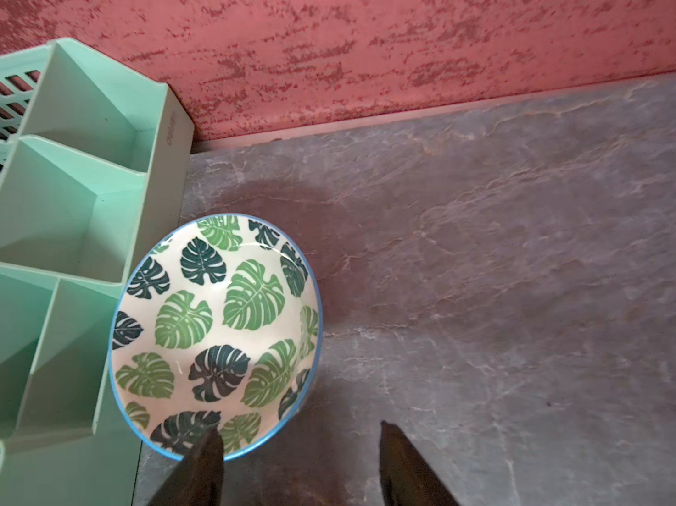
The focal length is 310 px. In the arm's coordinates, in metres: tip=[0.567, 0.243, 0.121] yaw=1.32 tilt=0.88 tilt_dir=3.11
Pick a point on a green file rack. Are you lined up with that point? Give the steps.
Green file rack: pixel (52, 237)
Spot straight below the gripper: (337, 425)
Error right in the picture ≈ -0.187 m
Error up in the picture ≈ 0.109 m
Picture right, in the arm's axes = (cos(yaw), sin(yaw)) = (cos(1.32), sin(1.32)) = (0.248, 0.969)
Picture up, in the arm's axes = (-sin(yaw), cos(yaw)) = (-0.969, 0.248)
Move = error right × picture right + error up × picture up = -0.187 × (0.248, 0.969) + 0.109 × (-0.969, 0.248) = (-0.152, -0.154) m
New position = tip + move = (0.567, 0.243) + (-0.152, -0.154) = (0.415, 0.089) m
Length of the move = √((-0.152)² + (-0.154)²) = 0.216 m
Lined up (within 0.02 m)? 0.216 ≥ 0.02, so no
